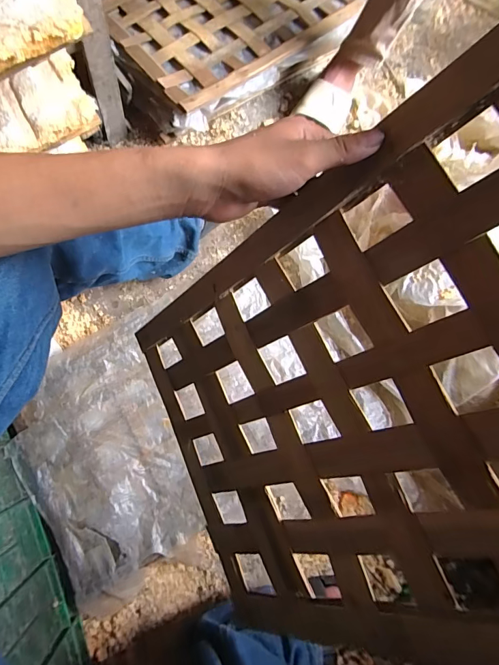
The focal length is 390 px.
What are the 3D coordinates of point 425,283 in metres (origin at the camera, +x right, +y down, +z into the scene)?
(0.115, -0.038, 0.284)

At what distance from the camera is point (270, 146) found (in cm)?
24.9

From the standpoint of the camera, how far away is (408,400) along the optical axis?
0.311 m

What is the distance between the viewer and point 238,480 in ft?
1.472

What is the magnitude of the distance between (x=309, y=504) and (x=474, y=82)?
353 mm

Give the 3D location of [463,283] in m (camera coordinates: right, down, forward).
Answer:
(0.134, -0.036, 0.273)

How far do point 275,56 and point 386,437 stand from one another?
81.1cm

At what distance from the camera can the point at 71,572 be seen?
2.036ft

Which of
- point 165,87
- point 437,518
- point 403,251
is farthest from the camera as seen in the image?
point 165,87

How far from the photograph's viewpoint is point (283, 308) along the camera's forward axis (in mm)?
360

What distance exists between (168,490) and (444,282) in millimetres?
548

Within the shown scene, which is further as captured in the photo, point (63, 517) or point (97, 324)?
point (97, 324)

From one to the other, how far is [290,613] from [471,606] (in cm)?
17.3

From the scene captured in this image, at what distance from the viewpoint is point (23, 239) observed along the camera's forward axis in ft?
0.807

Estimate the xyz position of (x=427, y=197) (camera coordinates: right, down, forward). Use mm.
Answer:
(114, -93, 270)

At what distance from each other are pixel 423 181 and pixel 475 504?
0.707 feet

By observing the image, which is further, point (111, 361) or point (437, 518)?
point (111, 361)

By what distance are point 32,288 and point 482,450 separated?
36.2cm

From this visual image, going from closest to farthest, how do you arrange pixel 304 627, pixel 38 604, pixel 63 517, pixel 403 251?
pixel 403 251 < pixel 304 627 < pixel 38 604 < pixel 63 517

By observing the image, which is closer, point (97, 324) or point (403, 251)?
point (403, 251)

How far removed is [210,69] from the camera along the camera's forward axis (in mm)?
740

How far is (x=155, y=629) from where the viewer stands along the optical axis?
679mm

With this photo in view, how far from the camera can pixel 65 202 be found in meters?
0.239
